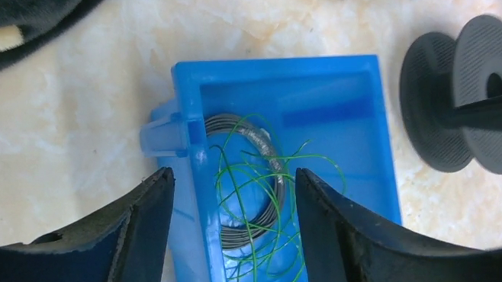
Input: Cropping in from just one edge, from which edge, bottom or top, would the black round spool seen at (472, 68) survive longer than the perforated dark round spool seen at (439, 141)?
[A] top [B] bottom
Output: B
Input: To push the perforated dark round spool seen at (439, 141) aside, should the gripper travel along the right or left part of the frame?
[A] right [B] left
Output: A
